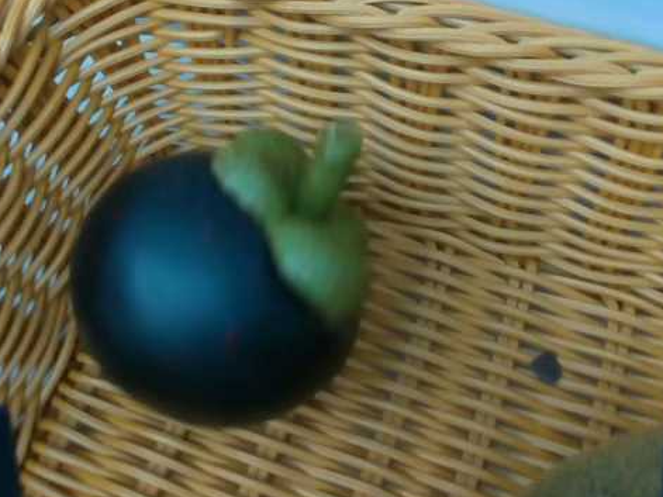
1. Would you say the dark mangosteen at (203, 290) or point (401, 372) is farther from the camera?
point (401, 372)
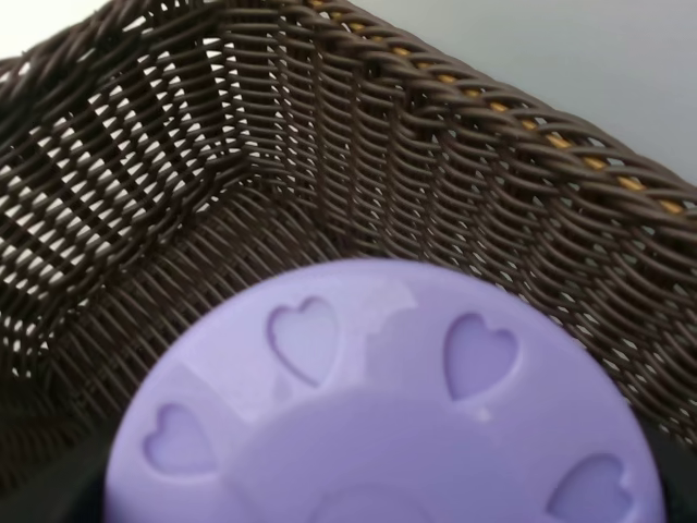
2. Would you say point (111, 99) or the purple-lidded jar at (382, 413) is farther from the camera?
point (111, 99)
